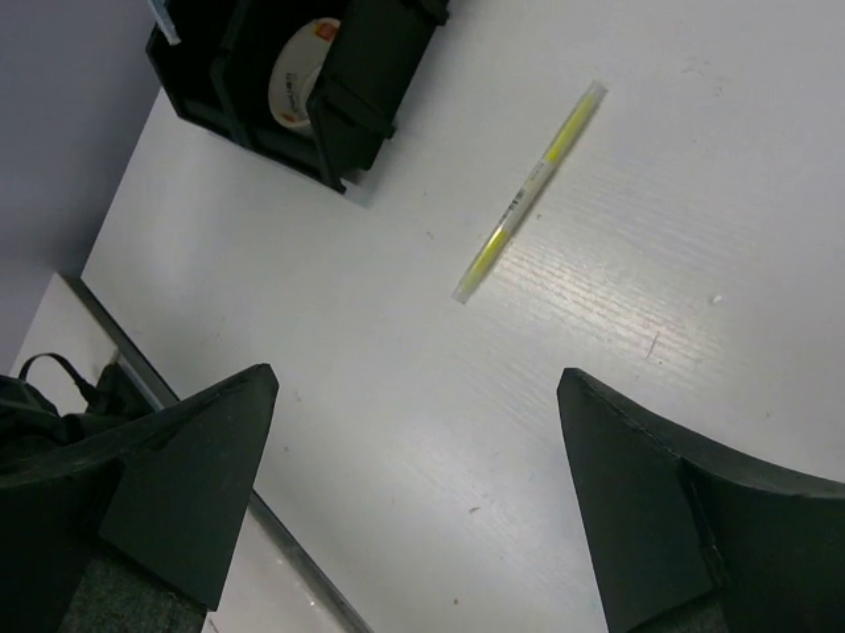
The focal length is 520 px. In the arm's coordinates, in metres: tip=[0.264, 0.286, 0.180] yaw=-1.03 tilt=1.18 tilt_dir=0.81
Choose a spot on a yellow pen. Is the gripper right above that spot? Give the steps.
Yellow pen: pixel (571, 131)
Going straight down, the gripper lands at: (585, 405)
Gap right in the picture: about 0.004 m
Gap up in the picture: about 0.161 m
Picture right, in the arm's axes = (cos(yaw), sin(yaw)) = (cos(-1.03), sin(-1.03)) = (0.515, -0.857)
Picture up, in the arm's axes = (-sin(yaw), cos(yaw)) = (0.857, 0.515)
Move = gap right * picture right + gap up * picture up = 0.004 * (0.515, -0.857) + 0.161 * (0.857, 0.515) = (0.140, 0.079) m
Goal = tip + move = (0.264, 0.286) + (0.140, 0.079) = (0.404, 0.365) m
Distance to move = sqrt(0.140^2 + 0.079^2) = 0.161 m
Lined up (within 0.02 m)? 0.161 >= 0.02, so no
